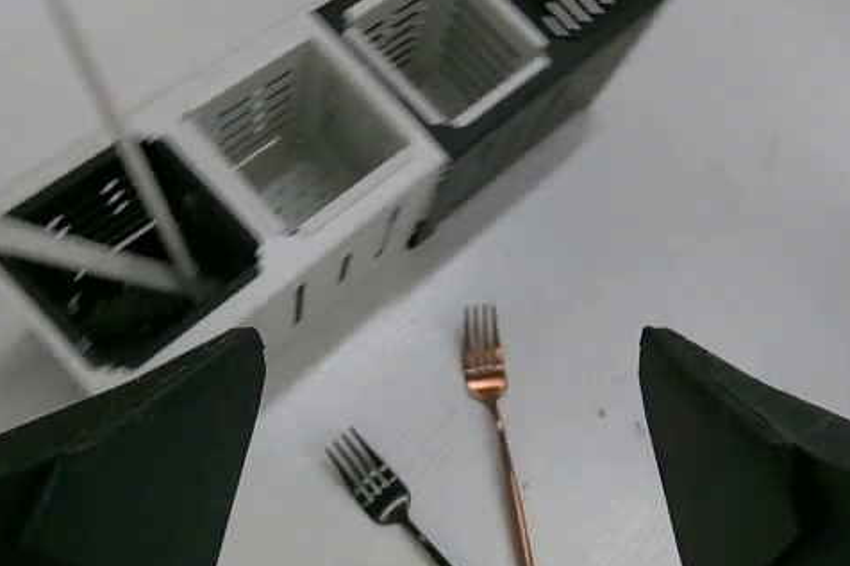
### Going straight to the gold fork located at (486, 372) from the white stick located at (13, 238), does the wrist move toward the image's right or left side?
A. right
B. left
A.

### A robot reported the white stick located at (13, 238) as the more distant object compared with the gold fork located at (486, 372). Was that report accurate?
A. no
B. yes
A.

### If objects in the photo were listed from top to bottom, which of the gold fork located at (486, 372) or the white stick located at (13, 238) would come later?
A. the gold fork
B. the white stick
A.

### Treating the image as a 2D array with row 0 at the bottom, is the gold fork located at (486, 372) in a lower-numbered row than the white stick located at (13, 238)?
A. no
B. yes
B.

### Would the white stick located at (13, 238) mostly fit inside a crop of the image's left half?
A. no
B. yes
B.

